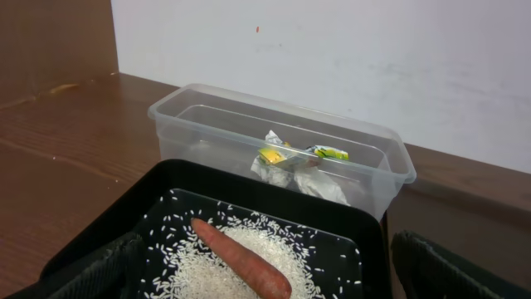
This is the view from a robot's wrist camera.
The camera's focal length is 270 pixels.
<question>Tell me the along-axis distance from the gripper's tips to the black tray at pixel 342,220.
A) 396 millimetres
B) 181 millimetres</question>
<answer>B)</answer>
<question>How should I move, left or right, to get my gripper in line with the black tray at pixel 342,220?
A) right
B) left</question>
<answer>A)</answer>
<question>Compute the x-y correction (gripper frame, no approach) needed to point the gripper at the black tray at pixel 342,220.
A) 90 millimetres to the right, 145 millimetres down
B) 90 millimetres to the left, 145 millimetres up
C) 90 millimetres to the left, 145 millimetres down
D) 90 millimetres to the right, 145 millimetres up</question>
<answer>A)</answer>
